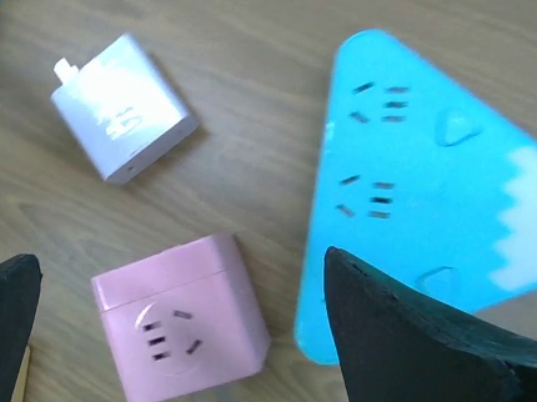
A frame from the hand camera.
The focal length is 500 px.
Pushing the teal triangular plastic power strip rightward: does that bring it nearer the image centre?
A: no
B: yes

A

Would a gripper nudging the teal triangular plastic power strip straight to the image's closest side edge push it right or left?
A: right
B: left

A

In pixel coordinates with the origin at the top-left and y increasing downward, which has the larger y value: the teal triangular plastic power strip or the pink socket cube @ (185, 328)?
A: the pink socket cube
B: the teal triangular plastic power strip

A

